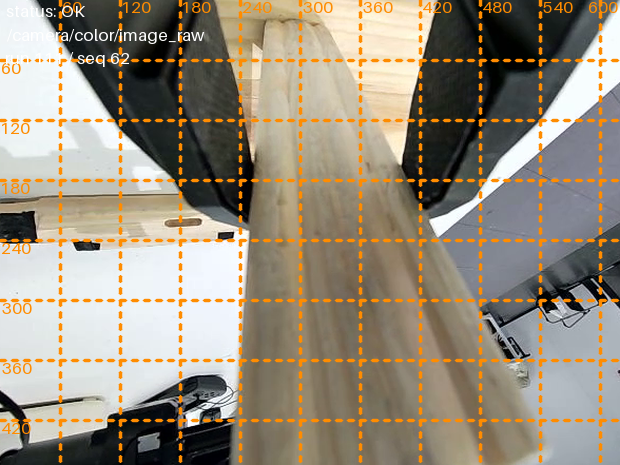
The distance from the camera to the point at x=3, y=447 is 152 millimetres.
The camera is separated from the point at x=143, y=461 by 145 millimetres.
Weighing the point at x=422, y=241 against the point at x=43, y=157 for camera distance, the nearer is the point at x=422, y=241.
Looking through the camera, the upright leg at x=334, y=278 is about 63 millimetres away.
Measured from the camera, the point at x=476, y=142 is 60 millimetres away.
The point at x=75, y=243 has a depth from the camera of 246 millimetres.
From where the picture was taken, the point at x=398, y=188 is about 79 millimetres away.
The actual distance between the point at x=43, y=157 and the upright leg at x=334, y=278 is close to 248 millimetres.
